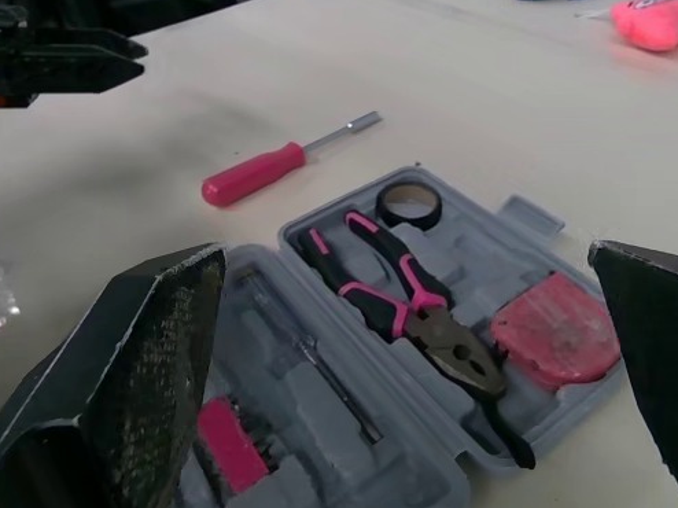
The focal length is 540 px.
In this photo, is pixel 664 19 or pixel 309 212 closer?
pixel 309 212

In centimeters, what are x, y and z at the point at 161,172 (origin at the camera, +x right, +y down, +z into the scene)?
(-14.6, -6.8, 44.3)

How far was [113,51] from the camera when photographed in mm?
367

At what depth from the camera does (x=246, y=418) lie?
252 millimetres

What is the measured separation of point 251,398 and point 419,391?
7.9 cm

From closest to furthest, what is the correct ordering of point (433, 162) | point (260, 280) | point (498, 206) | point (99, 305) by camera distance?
point (99, 305) < point (260, 280) < point (498, 206) < point (433, 162)

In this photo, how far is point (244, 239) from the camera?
36.9cm

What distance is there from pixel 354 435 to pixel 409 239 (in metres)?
0.128

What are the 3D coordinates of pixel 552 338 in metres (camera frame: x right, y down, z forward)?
(0.106, 0.042, 0.264)

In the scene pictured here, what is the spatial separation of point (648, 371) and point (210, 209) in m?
0.351

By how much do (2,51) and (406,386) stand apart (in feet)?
1.003

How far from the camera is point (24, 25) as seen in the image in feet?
1.088

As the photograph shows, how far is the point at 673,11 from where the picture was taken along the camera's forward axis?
51.9 centimetres

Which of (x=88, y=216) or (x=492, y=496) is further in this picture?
(x=88, y=216)

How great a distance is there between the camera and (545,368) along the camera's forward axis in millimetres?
250

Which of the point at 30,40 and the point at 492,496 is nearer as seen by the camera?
the point at 492,496

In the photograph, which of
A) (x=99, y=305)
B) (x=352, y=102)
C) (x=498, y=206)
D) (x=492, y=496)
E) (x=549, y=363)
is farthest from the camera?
(x=352, y=102)

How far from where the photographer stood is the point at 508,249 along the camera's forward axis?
12.81 inches

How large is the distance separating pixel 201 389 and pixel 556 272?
257 mm

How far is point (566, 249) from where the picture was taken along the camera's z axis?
33.1cm

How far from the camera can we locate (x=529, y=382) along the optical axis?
0.833 feet

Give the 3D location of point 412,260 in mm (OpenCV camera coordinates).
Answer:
(42, 3, 310)

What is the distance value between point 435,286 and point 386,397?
70mm
